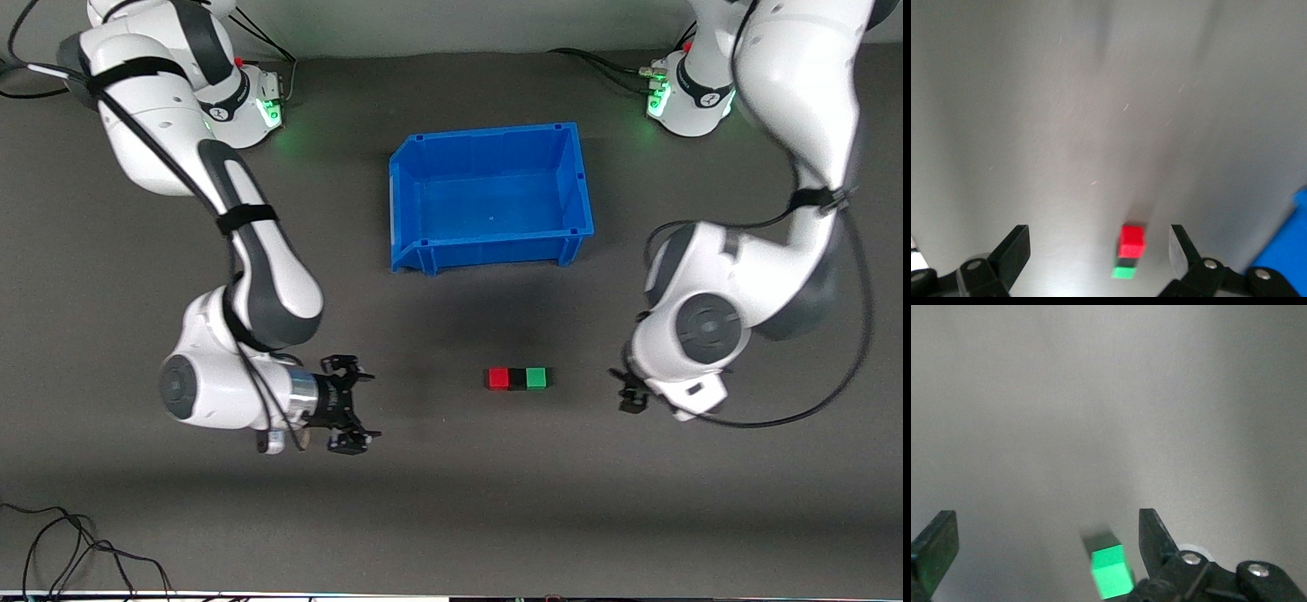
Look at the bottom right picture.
For alignment with the green cube at <1111, 573>, how much vertical motion in the tool frame does the gripper need? (Unit: metres) Answer in JSON. Use signs: + is down.
Answer:
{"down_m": 0.115}
fingertips to the green cube at <1111, 573>, forward component along the approach axis only? (Unit: metres) Answer in JSON.
Answer:
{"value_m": 0.142}
Determine if the green cube at <1111, 573> is positioned left of the end effector. Answer in JSON.
Answer:
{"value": false}
